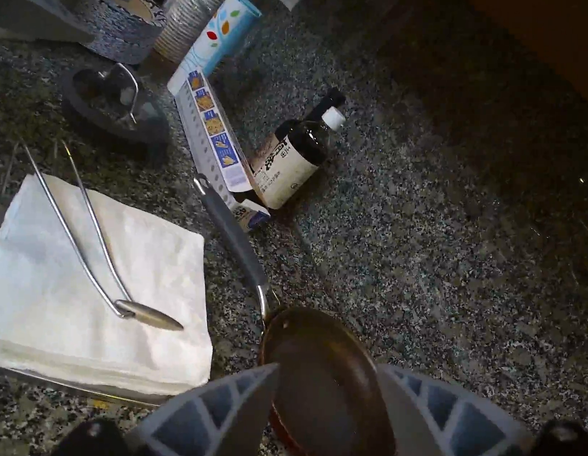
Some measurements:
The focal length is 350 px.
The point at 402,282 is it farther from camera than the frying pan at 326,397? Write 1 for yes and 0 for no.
1
